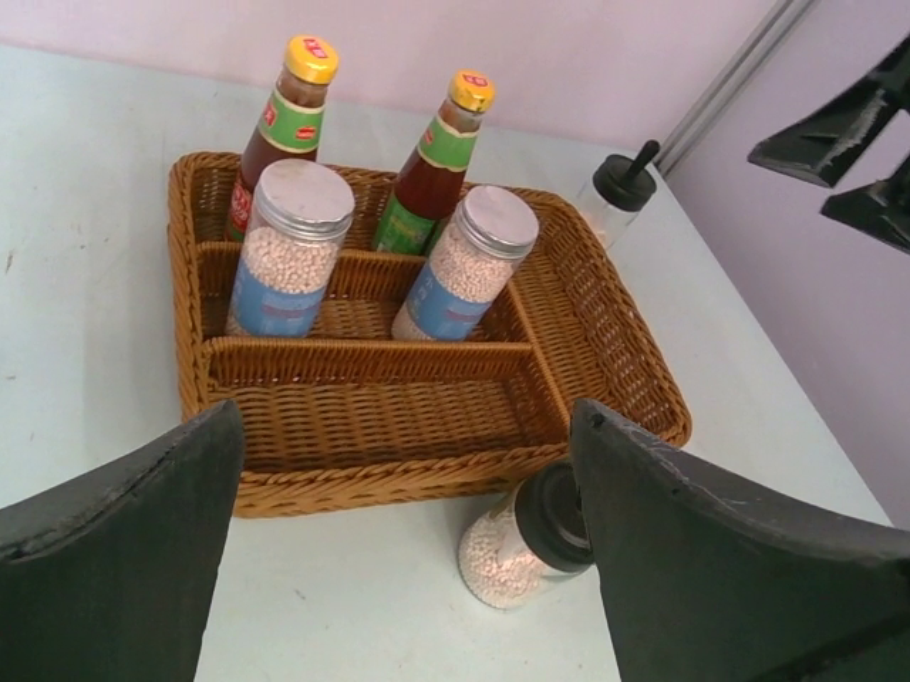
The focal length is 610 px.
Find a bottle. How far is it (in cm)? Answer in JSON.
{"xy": [286, 135], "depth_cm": 40.1}
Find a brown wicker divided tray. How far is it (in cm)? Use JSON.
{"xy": [386, 419], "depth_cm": 46.6}
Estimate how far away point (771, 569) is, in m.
0.07
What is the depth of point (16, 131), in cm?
51.2
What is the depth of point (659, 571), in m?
0.10
